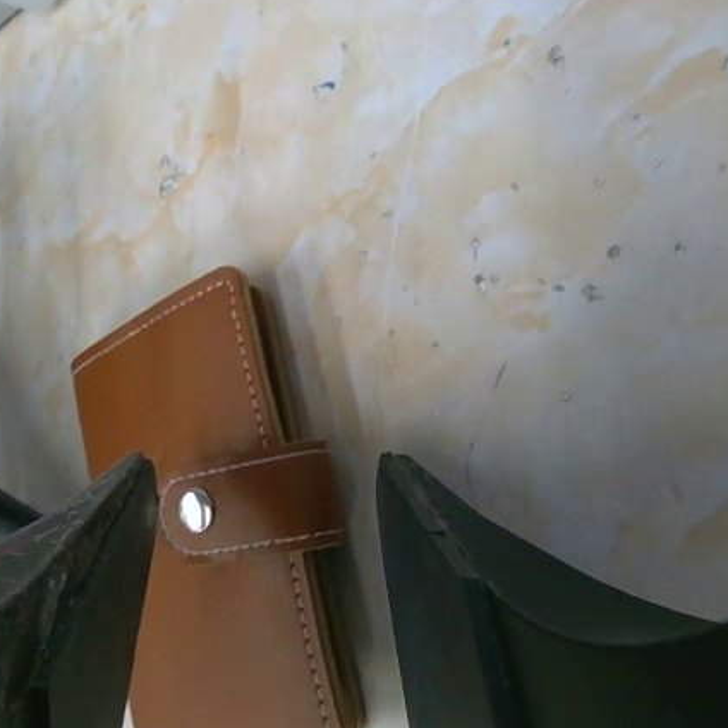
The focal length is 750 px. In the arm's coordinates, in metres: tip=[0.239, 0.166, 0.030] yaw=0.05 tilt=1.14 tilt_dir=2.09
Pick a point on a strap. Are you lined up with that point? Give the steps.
Strap: pixel (272, 505)
Where the gripper would land if lowered vertically: (291, 466)
Offset right in the picture ~ -0.003 m
Offset up in the picture ~ -0.008 m
Picture right, in the arm's axes = (cos(yaw), sin(yaw)) = (cos(0.05), sin(0.05)) = (0.999, 0.050)
Picture up, in the arm's axes = (-sin(yaw), cos(yaw)) = (-0.050, 0.999)
Move = offset right * picture right + offset up * picture up = -0.003 * (0.999, 0.050) + (-0.008) * (-0.050, 0.999) = (-0.003, -0.008) m
New position = tip + move = (0.239, 0.166) + (-0.003, -0.008) = (0.236, 0.158) m
Length of the move = sqrt((-0.003)**2 + (-0.008)**2) = 0.009 m
Lined up (within 0.02 m)? 0.009 < 0.02, so yes
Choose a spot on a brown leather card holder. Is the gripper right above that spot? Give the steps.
Brown leather card holder: pixel (242, 694)
Where the gripper would land if lowered vertically: (291, 466)
Offset right in the picture ~ -0.016 m
Offset up in the picture ~ -0.050 m
Picture right, in the arm's axes = (cos(yaw), sin(yaw)) = (cos(0.05), sin(0.05)) = (0.999, 0.050)
Picture up, in the arm's axes = (-sin(yaw), cos(yaw)) = (-0.050, 0.999)
Move = offset right * picture right + offset up * picture up = -0.016 * (0.999, 0.050) + (-0.050) * (-0.050, 0.999) = (-0.013, -0.051) m
New position = tip + move = (0.239, 0.166) + (-0.013, -0.051) = (0.226, 0.115) m
Length of the move = sqrt((-0.013)**2 + (-0.051)**2) = 0.053 m
Lined up (within 0.02 m)? 0.053 >= 0.02, so no
